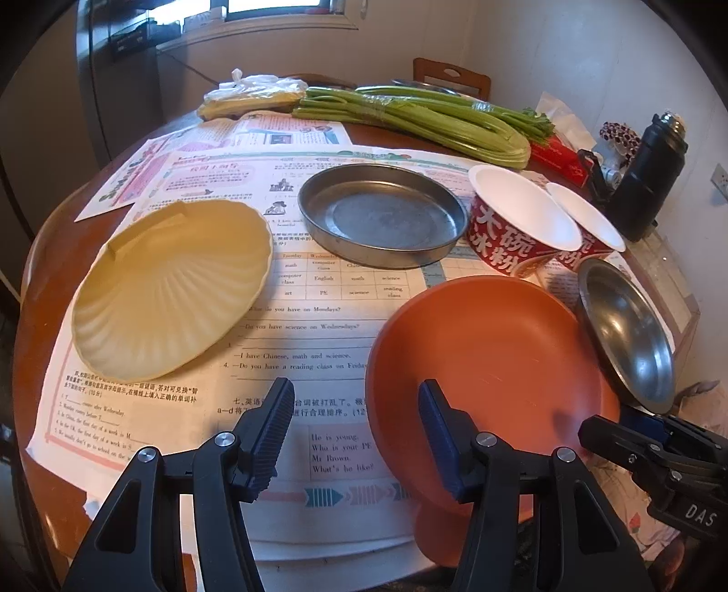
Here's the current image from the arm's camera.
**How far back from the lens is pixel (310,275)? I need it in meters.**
approximately 0.181 m

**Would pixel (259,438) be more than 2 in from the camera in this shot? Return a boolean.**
true

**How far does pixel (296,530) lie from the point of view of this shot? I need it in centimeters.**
approximately 9.5 cm

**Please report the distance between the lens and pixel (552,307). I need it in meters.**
approximately 0.155 m

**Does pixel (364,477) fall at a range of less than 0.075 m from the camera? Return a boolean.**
false

